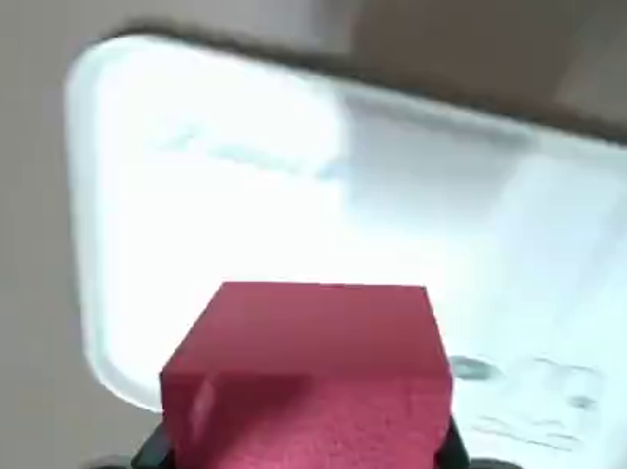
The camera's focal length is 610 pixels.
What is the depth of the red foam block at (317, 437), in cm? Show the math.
Real span ≈ 5.5 cm
Edge pixels: (172, 437), (441, 437)
Apparent span = 441 − 172 = 269 px
Distance from the camera = focal length × real span ÷ apparent span = 610 × 5.5 ÷ 269 = 12.5 cm
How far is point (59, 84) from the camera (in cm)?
26.0
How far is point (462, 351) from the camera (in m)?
0.310
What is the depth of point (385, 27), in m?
0.230
